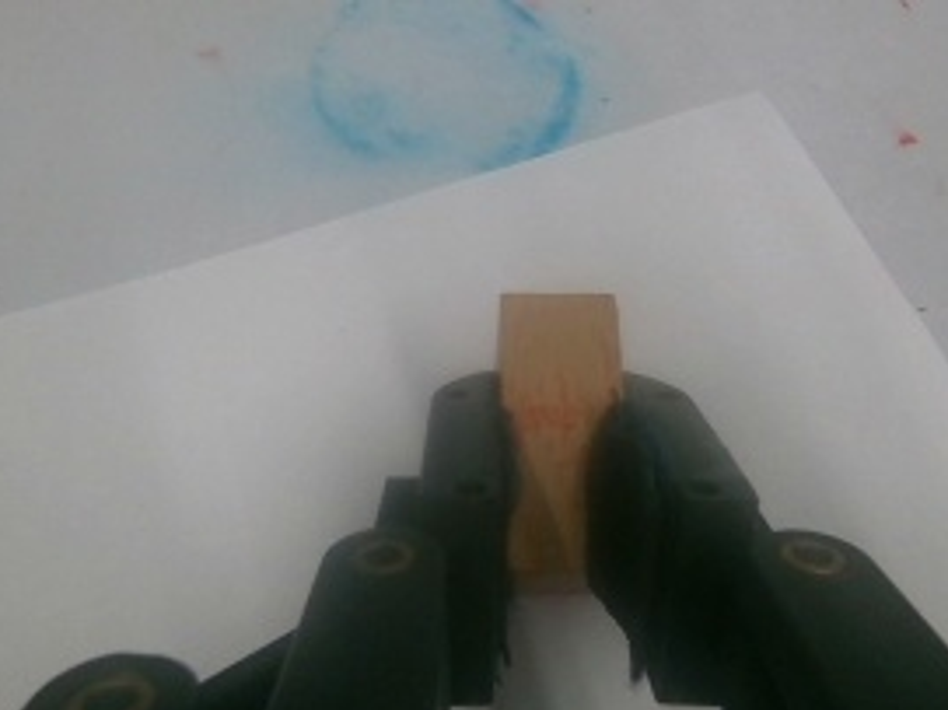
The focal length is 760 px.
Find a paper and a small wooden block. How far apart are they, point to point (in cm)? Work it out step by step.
Paper: at (187, 456), depth ≈ 11.2 cm
Small wooden block: at (557, 375), depth ≈ 9.6 cm
Difference in the image plane ≈ 5.4 cm
Depth difference = 11.2 − 9.6 = 1.6 cm
Distance = √(difference in the image plane² + depth difference²) = √(5.4² + 1.6²) = 5.6 cm
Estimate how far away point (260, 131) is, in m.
0.132
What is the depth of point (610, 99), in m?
0.138
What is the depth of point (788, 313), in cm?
12.5
